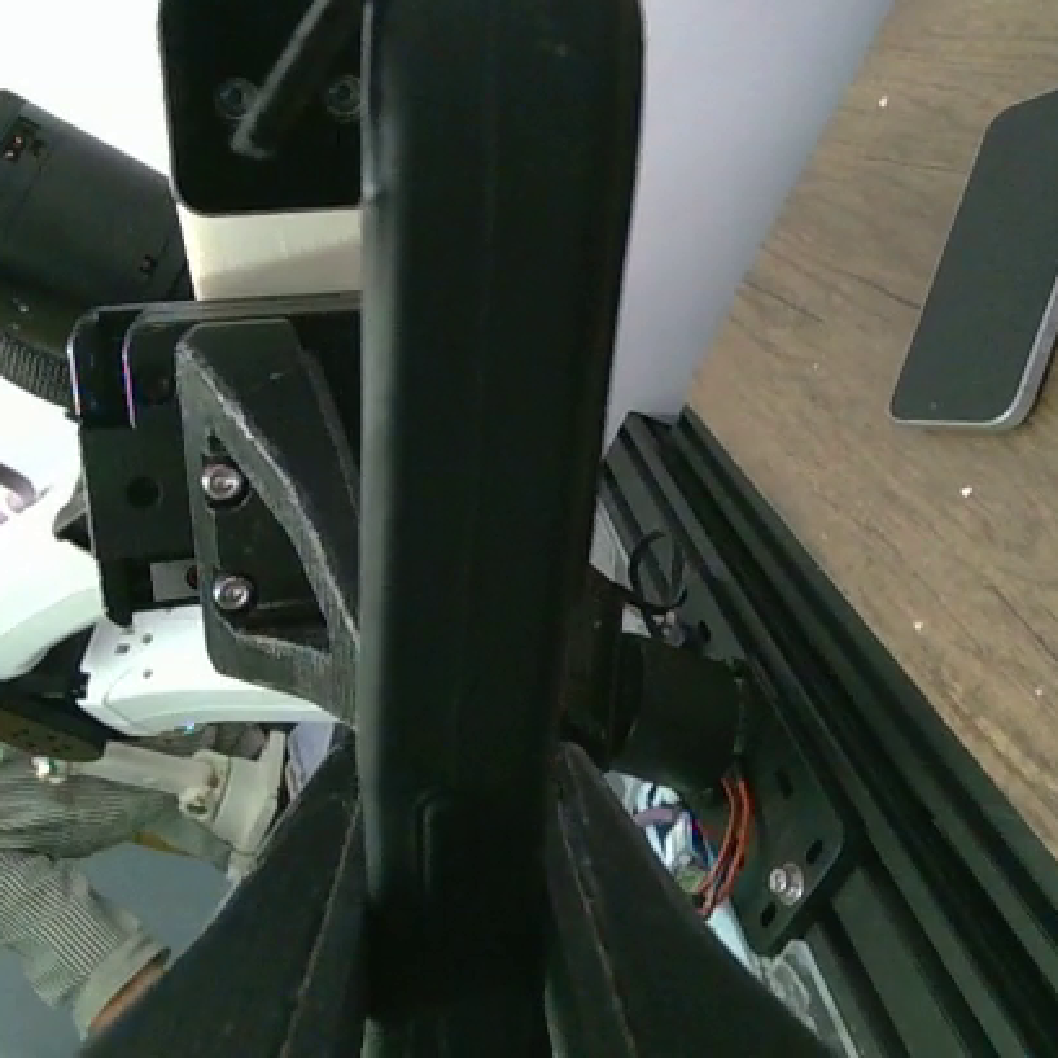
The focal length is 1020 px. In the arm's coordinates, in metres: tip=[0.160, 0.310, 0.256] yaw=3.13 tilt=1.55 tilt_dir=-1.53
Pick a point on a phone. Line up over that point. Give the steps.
Phone: at (999, 294)
Where the gripper would land: right of the picture
Offset right in the picture ≈ 0.032 m, after correcting for the viewing angle (in raw pixels, the point is left of the landing spot)
Offset up in the picture ≈ 0.310 m
Picture right, in the arm's axes = (cos(yaw), sin(yaw)) = (cos(3.13), sin(3.13)) = (-1.000, 0.012)
Picture up, in the arm's axes = (-sin(yaw), cos(yaw)) = (-0.012, -1.000)
Move = offset right × picture right + offset up × picture up = 0.032 × (-1.000, 0.012) + 0.310 × (-0.012, -1.000) = (-0.036, -0.310) m
Goal = tip + move = (0.160, 0.310) + (-0.036, -0.310) = (0.124, 0.000) m
Length of the move = √((-0.036)² + (-0.310)²) = 0.312 m
Lined up to begin with (within 0.02 m)? 0.312 ≥ 0.02, so no
